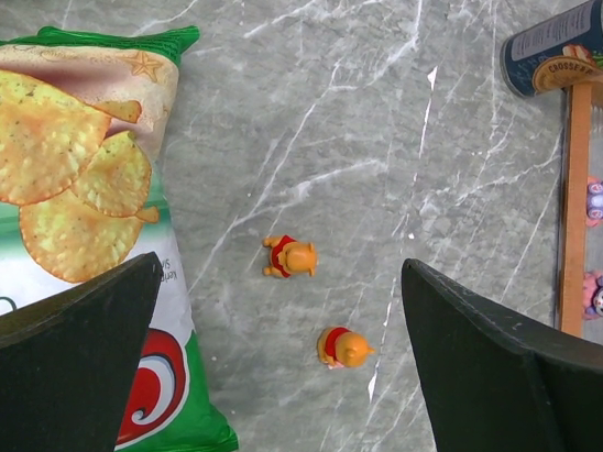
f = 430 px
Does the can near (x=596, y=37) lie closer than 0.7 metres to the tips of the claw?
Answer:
yes
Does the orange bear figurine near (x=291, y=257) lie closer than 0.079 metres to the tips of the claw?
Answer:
no
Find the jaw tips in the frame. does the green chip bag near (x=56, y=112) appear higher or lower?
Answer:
higher
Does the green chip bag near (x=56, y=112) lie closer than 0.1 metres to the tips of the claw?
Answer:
no
